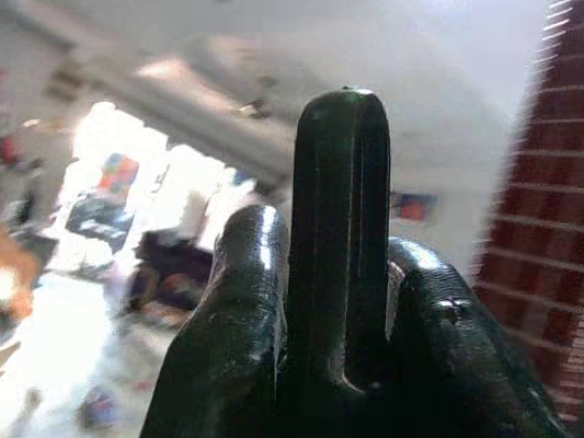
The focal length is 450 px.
Relative to the camera, the surface at (266, 231) sits at a depth of 3.3 inches.
In camera coordinates, the surface at (306, 188) has a depth of 3.0 inches.
From the look of it, the surface at (370, 219) is 2.9 inches from the camera.
As the crow flies, the surface at (371, 164) to the surface at (370, 219) is 0.4 inches.
The camera is separated from the surface at (344, 330) by 2.7 inches.
Straight-line distance, the surface at (306, 188) to the surface at (266, 231): 0.5 inches.
